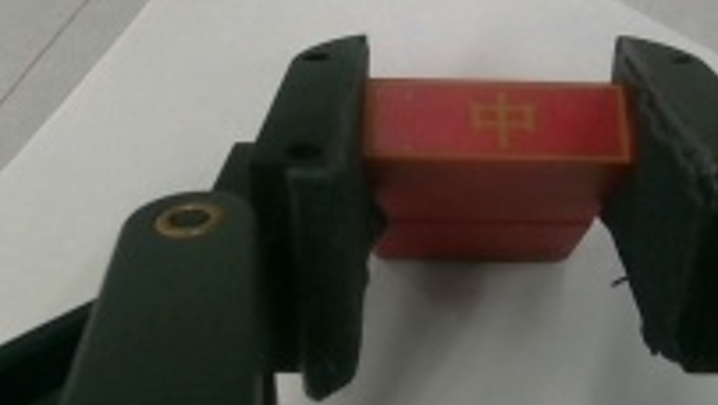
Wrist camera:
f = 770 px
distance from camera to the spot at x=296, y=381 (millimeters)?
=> 124 mm
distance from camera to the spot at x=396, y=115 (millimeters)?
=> 100 mm
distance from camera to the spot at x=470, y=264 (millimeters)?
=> 128 mm
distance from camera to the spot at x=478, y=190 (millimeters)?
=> 103 mm
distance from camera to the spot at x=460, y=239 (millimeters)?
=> 122 mm
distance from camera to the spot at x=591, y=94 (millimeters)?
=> 101 mm
